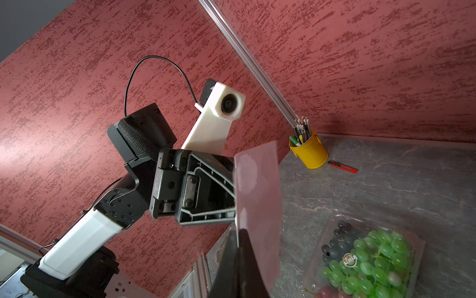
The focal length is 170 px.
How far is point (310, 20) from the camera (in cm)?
43.0
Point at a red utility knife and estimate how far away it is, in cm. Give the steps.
Pixel: (333, 163)
Opposite edges: (328, 161), (356, 172)
Size in pixels = √((356 - 328)² + (172 - 161)²) = 30 px
Real size ≈ 9.5 cm
Distance = focal length × real size / size in pixels = 170 × 9.5 / 30 = 53.8 cm
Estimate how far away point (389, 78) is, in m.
0.397
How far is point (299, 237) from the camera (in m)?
0.496
